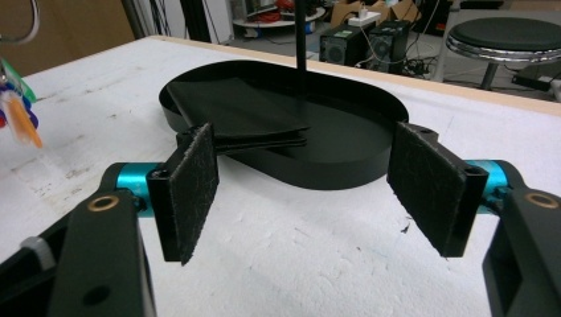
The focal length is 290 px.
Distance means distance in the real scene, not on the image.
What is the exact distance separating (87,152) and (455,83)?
1967mm

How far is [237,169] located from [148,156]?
0.101 meters

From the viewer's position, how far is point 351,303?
166 millimetres

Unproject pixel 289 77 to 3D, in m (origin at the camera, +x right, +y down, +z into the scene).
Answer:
(0.012, -0.107, 0.381)

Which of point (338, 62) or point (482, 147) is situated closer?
point (482, 147)

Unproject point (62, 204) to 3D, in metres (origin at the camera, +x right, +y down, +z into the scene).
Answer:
(-0.192, 0.041, 0.251)

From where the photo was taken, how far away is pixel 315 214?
8.65 inches

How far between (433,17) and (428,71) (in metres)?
0.864

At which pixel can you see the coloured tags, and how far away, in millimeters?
(17, 111), 239 millimeters

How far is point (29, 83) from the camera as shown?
19.77 inches

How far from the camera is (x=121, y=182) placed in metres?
0.083

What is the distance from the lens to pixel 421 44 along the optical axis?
2.284m

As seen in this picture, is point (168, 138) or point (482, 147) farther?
point (168, 138)

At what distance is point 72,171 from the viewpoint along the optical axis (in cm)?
29.0

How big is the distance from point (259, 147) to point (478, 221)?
0.558 ft

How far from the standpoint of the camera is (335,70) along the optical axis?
47.0cm

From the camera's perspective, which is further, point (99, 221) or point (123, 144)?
point (123, 144)

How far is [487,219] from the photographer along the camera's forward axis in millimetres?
203
